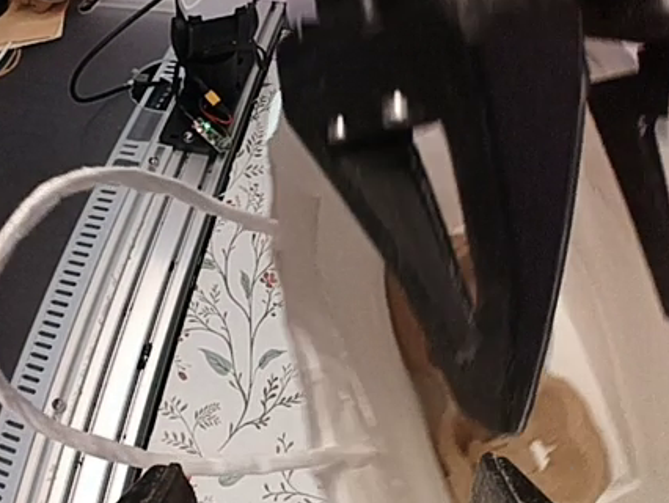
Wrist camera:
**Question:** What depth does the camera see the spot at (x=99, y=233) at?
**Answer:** 498 mm

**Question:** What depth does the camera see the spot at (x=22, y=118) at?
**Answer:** 563 mm

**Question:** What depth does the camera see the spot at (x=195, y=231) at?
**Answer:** 514 mm

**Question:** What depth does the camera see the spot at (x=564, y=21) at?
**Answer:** 63 mm

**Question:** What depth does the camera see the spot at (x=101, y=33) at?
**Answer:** 660 mm

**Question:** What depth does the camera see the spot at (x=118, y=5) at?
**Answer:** 699 mm

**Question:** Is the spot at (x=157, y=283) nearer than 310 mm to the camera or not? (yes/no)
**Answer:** No

